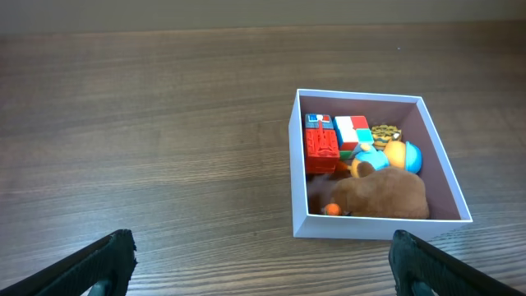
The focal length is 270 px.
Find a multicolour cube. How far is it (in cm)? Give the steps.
Pixel: (351, 126)
Endpoints: (350, 116), (357, 151)
Apparent size = sqrt((357 - 350)**2 + (151 - 116)**2) = 36 px
Actual size ~ 5.7 cm
Distance from the camera = focal length * actual size / apparent size = 270 * 5.7 / 36 = 42.8 cm
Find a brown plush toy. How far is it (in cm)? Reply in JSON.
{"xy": [384, 194], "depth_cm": 31.5}
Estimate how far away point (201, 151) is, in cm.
42.8
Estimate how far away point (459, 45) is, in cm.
62.6
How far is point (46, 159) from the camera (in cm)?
40.4
